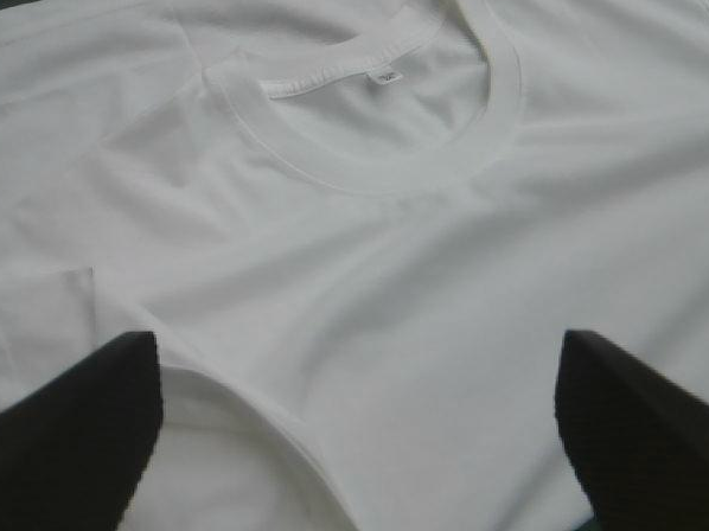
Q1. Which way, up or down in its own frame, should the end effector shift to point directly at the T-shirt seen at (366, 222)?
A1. down

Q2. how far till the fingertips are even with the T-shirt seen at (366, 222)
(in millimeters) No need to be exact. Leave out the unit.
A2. 189

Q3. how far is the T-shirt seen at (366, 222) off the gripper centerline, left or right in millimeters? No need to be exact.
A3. 5 to the right

